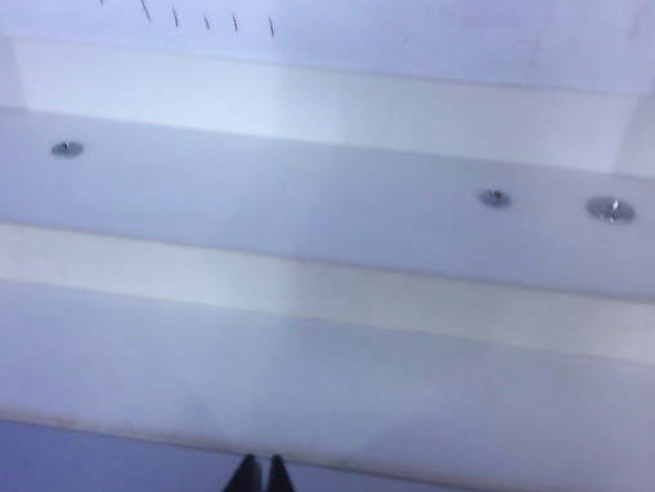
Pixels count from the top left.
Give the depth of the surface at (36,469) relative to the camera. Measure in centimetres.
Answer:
That's 13.2 centimetres.
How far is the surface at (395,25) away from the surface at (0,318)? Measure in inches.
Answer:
Roughly 5.5 inches.
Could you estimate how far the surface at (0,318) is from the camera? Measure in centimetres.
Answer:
About 16.2 centimetres from the camera.
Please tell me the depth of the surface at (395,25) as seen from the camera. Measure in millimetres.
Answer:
The camera is 171 millimetres from the surface at (395,25).
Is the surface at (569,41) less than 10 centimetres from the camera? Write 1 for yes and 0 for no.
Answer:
0
